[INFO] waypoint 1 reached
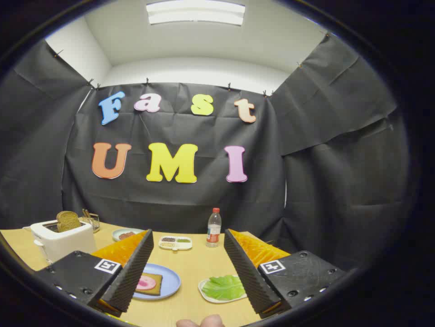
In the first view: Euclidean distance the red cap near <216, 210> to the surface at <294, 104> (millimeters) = 1032
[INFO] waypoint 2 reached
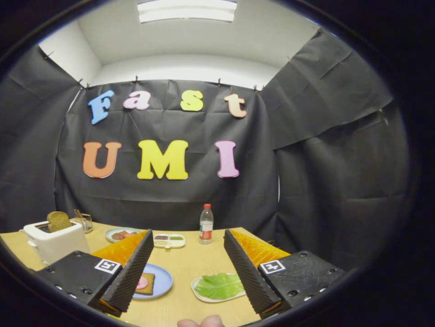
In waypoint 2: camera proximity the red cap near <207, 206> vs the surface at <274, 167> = red cap near <207, 206>
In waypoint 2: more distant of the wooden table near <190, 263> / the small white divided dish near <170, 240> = small white divided dish
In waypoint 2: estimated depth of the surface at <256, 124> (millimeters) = 1148
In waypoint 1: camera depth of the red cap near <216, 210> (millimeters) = 639
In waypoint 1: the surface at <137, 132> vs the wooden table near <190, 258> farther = surface at <137, 132>
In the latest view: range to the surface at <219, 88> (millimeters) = 1163
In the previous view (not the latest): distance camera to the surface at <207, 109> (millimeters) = 1122
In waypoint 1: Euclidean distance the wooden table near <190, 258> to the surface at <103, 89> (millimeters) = 1661
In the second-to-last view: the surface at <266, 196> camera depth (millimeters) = 1041
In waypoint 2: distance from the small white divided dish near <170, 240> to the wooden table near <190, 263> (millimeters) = 238
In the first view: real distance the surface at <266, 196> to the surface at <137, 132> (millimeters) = 1123
